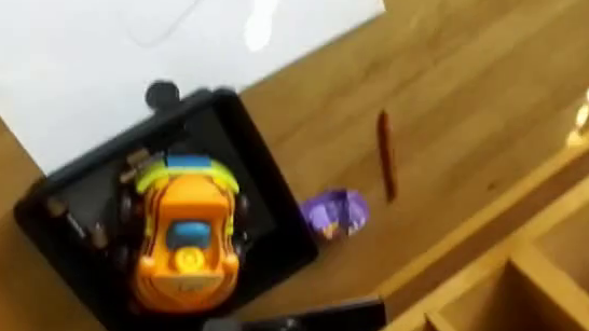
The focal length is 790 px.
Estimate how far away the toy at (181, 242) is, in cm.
58.0
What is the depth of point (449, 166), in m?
0.703
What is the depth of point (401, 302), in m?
0.730
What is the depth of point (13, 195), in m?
0.562
